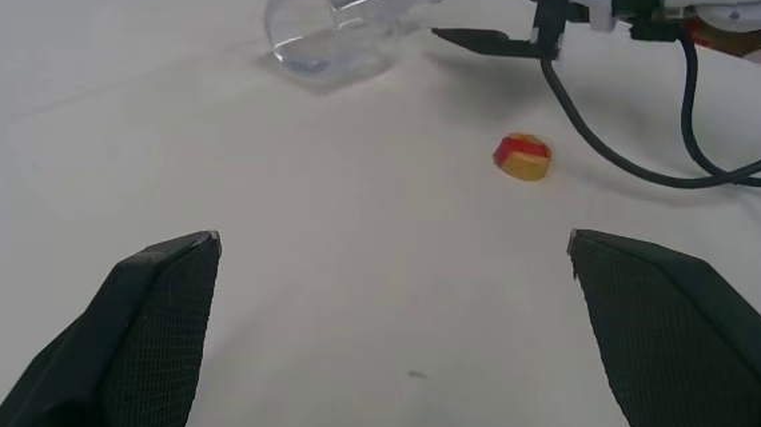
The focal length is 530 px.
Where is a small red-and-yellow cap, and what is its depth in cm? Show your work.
Position in the image: (522, 155)
Edge pixels: (499, 145), (547, 168)
Span in the image = sqrt((547 - 499)^2 + (168 - 145)^2) = 53 px
True span: about 2.9 cm
Distance from the camera = focal length * true span / span in the image = 530 * 2.9 / 53 = 29.0 cm
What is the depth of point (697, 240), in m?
0.267
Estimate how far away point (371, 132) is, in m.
0.305
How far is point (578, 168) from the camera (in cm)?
30.5
